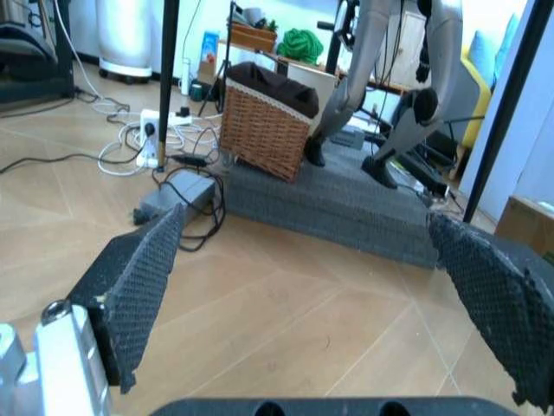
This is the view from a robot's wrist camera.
As for the spot at [170, 329] and the spot at [339, 115], the farther away is the spot at [339, 115].
Between the wicker basket located at [264, 126] and the spot at [339, 296], the one lying at greater depth is the wicker basket located at [264, 126].
The direct distance between the spot at [256, 208] and the spot at [364, 228] works out to 37.2 cm.
The depth gap between the spot at [364, 228] and the farther spot at [190, 156] is 28.1 cm.
From the wicker basket located at [264, 126] to the spot at [170, 329] it is 56.7 cm.
Between the spot at [339, 296] and the spot at [190, 156], the distance is 80.6 cm.
The nearer to the camera, of the spot at [275, 355] and the spot at [256, 208], is the spot at [275, 355].
